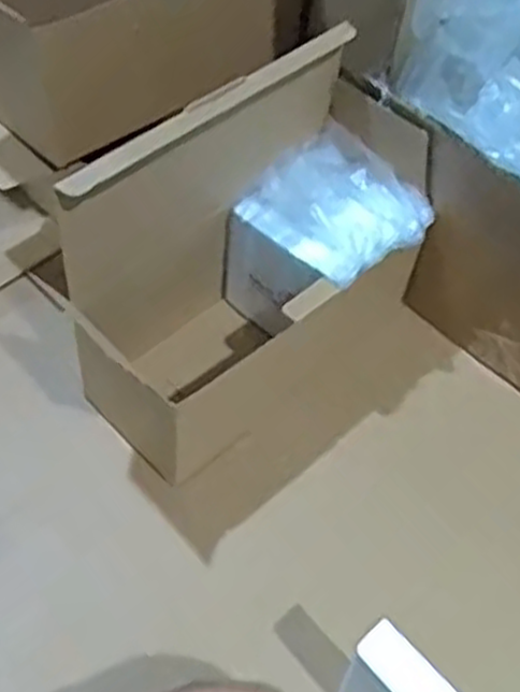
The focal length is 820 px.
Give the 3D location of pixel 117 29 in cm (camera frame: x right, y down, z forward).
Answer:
(-8.7, -19.5, 49.0)

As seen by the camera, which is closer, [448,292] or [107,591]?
[107,591]

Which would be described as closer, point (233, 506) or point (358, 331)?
point (233, 506)

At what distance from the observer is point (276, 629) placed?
0.46 meters

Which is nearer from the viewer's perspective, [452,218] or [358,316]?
[452,218]

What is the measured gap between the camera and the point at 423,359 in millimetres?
571

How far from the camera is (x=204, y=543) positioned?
50.4 centimetres

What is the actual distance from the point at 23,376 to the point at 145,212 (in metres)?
0.16

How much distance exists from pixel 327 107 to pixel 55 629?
0.35 metres

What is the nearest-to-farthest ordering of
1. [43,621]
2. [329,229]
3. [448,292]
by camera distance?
[43,621]
[329,229]
[448,292]

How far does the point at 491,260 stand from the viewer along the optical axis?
20.17 inches

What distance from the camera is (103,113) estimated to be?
0.54 metres

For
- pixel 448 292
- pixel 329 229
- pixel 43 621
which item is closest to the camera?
pixel 43 621

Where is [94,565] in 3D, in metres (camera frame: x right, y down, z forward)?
(-0.097, 0.128, 0.472)

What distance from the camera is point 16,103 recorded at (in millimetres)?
506

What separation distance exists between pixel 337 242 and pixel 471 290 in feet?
0.35

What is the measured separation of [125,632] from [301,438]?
0.17 meters

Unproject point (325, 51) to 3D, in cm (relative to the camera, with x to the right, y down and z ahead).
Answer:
(3.7, -16.8, 46.4)

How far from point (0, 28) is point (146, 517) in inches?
11.74

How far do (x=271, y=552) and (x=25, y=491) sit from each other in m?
0.15

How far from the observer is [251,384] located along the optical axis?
0.54 metres

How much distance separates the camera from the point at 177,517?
50.4 cm

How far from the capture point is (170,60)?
54.1cm
